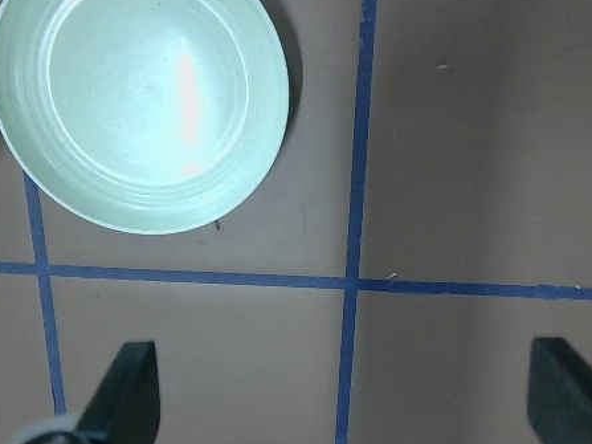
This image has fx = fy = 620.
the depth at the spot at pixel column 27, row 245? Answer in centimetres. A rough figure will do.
I'd say 48 centimetres.
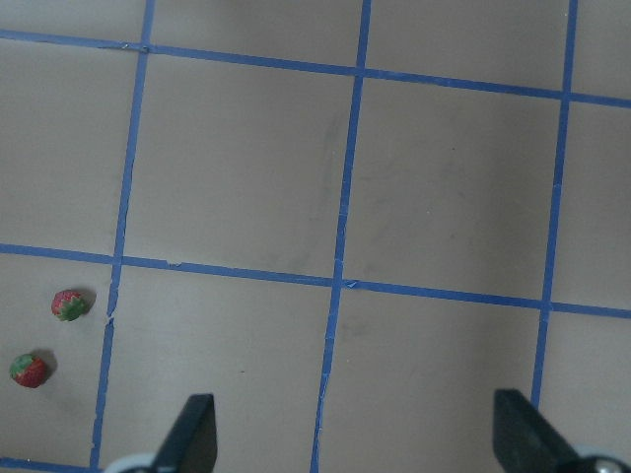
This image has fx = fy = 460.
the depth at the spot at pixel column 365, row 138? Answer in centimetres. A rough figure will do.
I'd say 51 centimetres.
